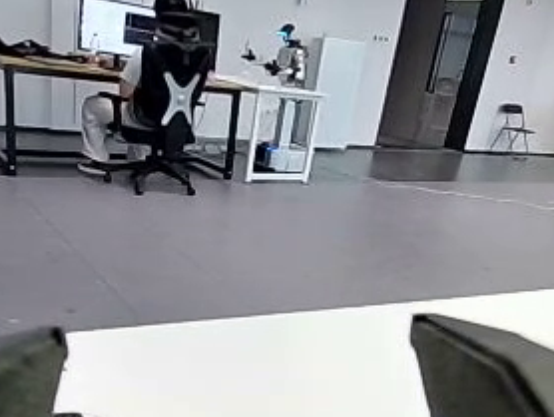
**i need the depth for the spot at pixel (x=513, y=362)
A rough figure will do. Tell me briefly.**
72 millimetres.

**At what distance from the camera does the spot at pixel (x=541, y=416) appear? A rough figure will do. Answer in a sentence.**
That's 65 millimetres.

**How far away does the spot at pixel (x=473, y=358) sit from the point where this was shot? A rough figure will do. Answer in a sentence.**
The depth is 76 millimetres.

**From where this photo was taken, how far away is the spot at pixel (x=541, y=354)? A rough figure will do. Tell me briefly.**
74 millimetres or so.

